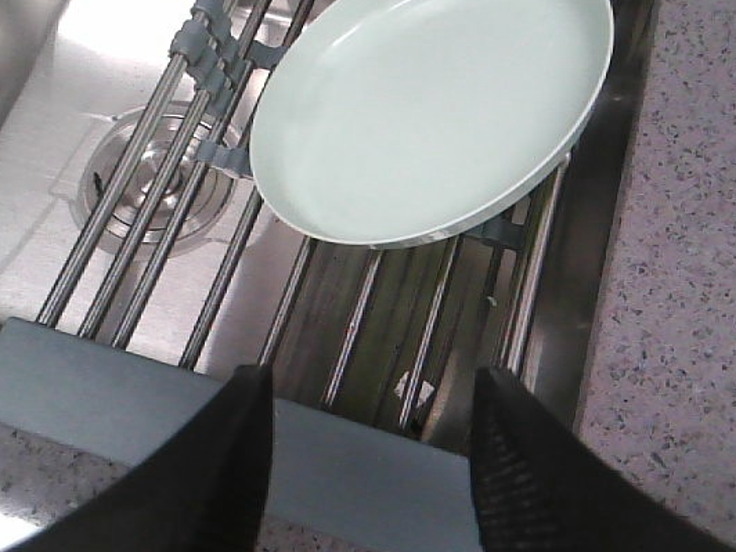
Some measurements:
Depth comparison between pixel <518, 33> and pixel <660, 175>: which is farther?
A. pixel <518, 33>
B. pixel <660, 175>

A. pixel <518, 33>

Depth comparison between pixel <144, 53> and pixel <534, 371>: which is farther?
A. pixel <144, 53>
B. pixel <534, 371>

A. pixel <144, 53>

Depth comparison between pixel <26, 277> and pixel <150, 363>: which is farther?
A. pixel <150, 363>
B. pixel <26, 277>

B. pixel <26, 277>

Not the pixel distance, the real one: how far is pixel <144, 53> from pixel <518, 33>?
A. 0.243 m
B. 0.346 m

B. 0.346 m

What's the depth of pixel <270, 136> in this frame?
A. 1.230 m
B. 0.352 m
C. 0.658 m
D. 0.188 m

B. 0.352 m

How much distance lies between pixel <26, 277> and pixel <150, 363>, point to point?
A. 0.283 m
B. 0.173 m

A. 0.283 m

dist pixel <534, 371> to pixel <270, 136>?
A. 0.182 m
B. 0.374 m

A. 0.182 m

